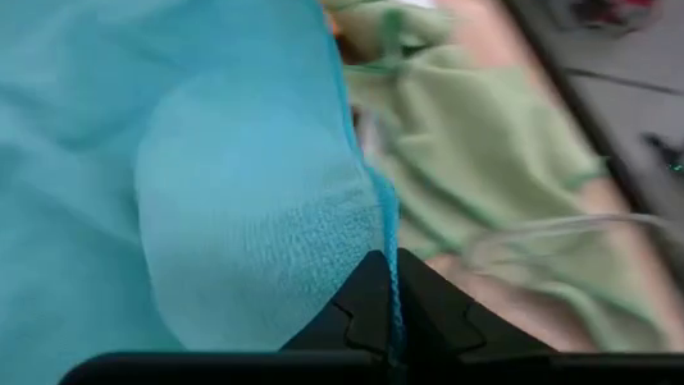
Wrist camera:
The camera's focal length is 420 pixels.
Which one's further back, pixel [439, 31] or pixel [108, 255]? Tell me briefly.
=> Farther: pixel [439, 31]
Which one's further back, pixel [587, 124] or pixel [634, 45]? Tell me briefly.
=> Farther: pixel [634, 45]
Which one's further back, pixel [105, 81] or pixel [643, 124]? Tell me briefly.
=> Farther: pixel [643, 124]
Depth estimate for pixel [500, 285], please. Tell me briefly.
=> 302 millimeters.
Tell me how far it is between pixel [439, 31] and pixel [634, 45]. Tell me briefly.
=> That's roughly 3256 millimeters.
